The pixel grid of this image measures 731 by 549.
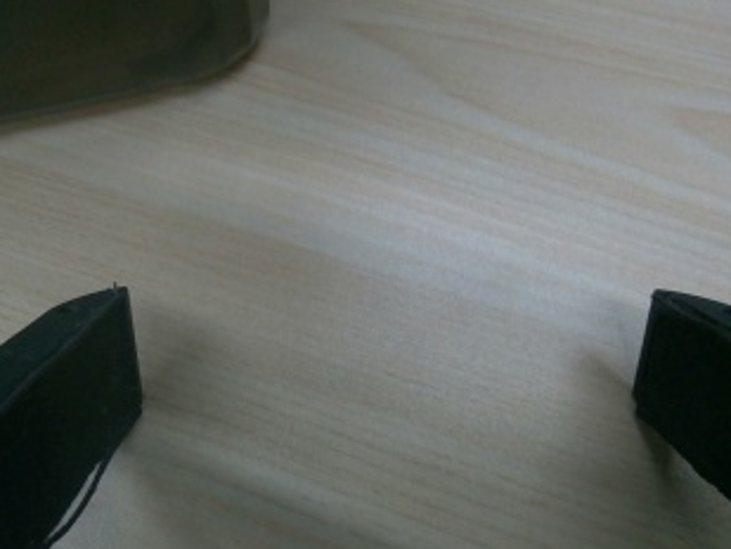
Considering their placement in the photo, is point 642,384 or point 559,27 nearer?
point 642,384

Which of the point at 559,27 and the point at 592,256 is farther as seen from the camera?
the point at 559,27

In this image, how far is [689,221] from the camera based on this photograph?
0.390 ft

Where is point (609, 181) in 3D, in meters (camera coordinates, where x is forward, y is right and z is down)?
(0.123, 0.057, -0.022)

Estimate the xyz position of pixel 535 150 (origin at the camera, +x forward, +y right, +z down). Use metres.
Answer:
(0.126, 0.041, -0.030)

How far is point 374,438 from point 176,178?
2.90 inches

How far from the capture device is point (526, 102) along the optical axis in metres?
0.13

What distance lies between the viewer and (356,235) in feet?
0.37

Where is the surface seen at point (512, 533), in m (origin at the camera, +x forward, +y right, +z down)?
(0.089, 0.025, 0.044)

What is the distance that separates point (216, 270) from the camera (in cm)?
10.8

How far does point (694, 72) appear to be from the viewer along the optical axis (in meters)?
0.14

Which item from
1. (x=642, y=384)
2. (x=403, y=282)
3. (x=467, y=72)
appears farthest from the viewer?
(x=467, y=72)

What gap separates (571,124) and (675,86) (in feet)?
0.11

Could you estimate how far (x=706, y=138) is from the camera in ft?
0.42

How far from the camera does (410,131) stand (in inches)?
4.99

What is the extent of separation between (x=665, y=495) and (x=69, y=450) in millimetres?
97

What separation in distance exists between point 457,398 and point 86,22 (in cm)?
11.6

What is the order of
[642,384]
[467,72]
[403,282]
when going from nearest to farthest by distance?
1. [642,384]
2. [403,282]
3. [467,72]

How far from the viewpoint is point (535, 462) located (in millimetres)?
95

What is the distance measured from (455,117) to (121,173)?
0.269 feet

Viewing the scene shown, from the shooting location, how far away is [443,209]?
0.385ft

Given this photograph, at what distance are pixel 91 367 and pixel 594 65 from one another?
139 mm
